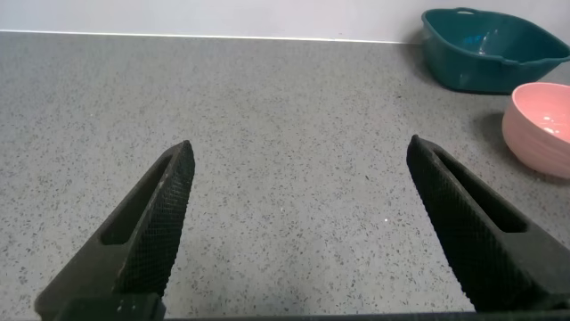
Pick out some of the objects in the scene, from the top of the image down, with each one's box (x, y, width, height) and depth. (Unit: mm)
1. teal plastic basin: [422, 8, 148, 86]; 588 mm
2. pink bowl: [502, 83, 68, 96]; 396 mm

